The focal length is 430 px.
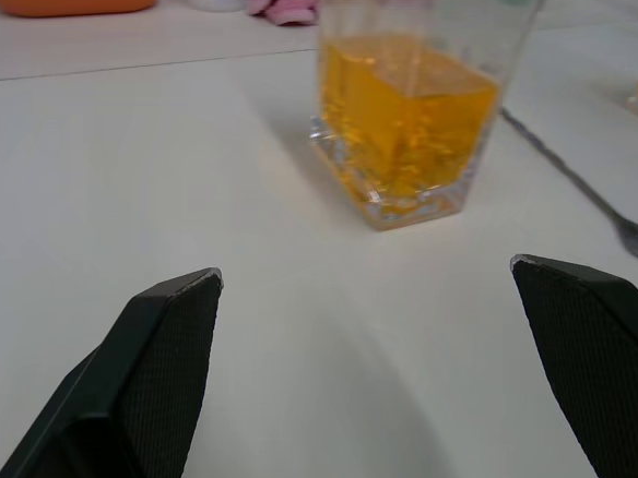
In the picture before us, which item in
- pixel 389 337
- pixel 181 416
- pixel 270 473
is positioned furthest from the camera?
pixel 389 337

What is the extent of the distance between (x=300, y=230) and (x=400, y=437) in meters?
0.096

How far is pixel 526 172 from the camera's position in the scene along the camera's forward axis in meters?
0.239

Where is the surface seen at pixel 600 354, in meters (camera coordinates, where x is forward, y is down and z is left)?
(0.070, 0.019, -0.046)

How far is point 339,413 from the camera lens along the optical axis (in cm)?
13.0

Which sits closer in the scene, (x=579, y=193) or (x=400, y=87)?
(x=400, y=87)

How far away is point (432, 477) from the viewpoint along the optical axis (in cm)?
11.7

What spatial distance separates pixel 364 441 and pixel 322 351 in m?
0.032

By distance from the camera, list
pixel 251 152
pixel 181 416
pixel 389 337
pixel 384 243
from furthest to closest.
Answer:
pixel 251 152 > pixel 384 243 > pixel 389 337 > pixel 181 416

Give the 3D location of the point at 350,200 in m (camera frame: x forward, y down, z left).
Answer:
(0.211, -0.019, -0.015)

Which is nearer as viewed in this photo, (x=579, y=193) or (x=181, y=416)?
(x=181, y=416)

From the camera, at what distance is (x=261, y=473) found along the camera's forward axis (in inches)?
4.51

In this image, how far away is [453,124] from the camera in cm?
18.1

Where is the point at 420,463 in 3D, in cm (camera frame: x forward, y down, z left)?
(12.0, 6.3, -2.8)

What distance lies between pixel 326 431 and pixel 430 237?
101mm

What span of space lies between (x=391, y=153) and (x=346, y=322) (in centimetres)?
7.5

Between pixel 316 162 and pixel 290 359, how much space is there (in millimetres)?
123

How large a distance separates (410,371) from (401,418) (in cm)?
1.7

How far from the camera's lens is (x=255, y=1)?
41.2 cm

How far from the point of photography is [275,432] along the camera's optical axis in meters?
0.124

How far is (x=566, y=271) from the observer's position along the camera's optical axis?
8.3 cm

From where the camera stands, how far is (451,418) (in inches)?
5.10

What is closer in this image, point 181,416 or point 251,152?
point 181,416
